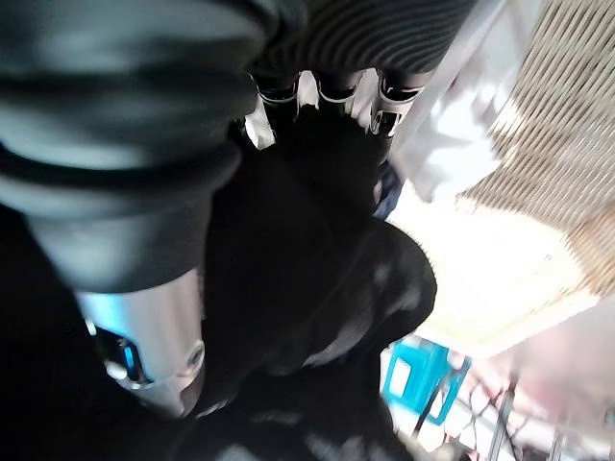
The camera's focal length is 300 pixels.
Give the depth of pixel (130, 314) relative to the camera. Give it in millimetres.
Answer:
66 millimetres
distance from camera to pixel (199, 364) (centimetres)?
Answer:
8.3 centimetres
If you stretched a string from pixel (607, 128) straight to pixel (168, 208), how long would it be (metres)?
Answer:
0.373 metres
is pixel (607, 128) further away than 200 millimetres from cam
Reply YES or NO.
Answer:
YES
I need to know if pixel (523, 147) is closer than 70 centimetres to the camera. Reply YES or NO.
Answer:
YES
